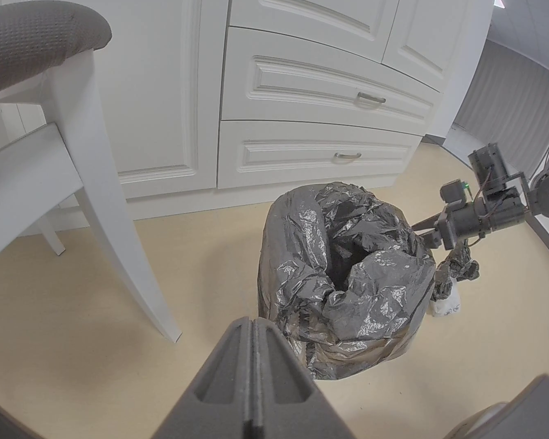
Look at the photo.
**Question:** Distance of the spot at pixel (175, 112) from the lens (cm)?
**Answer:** 35.0 cm

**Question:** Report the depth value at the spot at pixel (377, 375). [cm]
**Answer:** 35.1 cm

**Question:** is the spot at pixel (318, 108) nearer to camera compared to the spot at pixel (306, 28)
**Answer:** no

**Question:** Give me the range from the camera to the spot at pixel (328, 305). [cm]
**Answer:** 18.1 cm

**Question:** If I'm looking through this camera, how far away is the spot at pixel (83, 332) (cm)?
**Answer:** 27.8 cm

